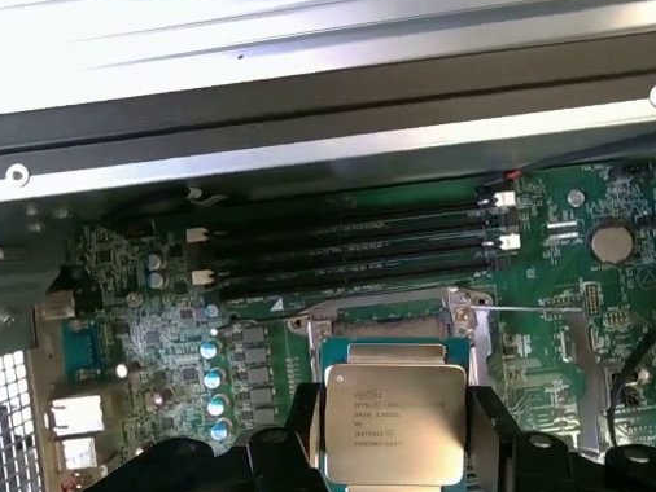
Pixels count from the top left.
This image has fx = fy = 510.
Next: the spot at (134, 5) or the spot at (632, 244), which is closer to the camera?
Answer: The spot at (632, 244).
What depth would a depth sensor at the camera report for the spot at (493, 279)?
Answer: 25.5 cm.
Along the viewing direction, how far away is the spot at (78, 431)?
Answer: 24.1 cm.
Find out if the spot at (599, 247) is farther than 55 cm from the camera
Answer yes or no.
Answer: No.
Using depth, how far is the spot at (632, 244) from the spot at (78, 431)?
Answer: 28.2 cm.
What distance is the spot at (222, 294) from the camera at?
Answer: 26.2 cm.
